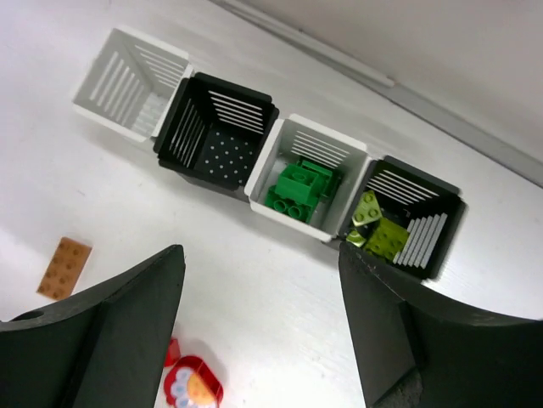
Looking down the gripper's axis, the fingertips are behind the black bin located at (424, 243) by 0.084 metres.
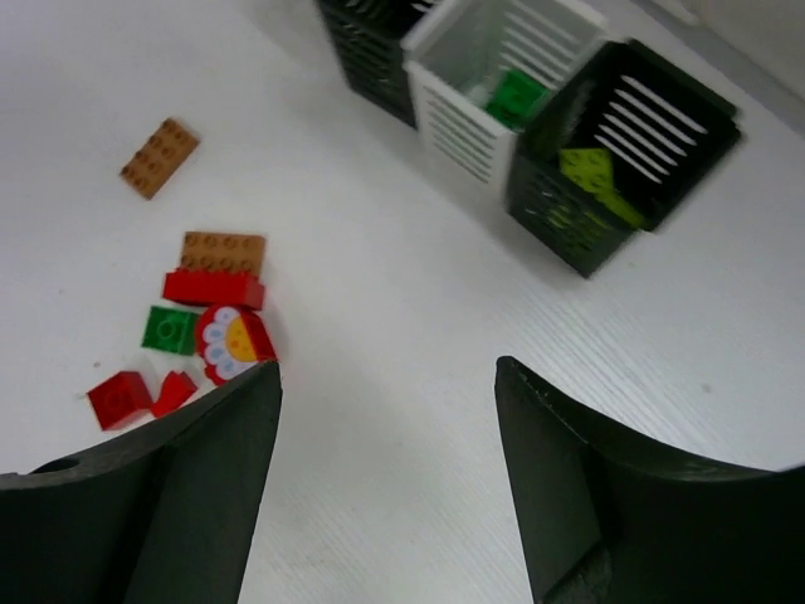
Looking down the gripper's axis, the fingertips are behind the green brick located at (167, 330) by 0.136 metres.
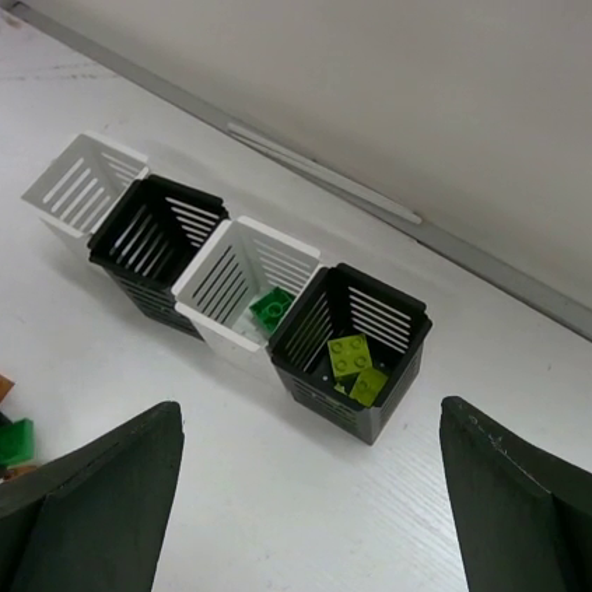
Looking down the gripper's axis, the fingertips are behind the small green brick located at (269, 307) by 0.239 metres.
